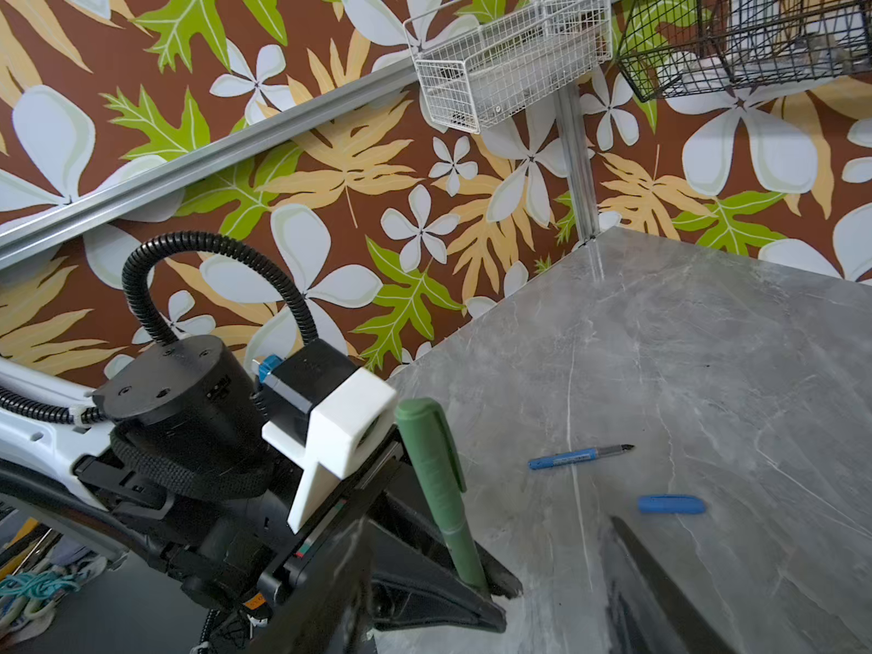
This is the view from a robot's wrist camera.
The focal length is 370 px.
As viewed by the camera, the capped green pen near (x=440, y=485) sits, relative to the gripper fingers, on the left.
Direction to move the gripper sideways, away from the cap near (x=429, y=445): right.
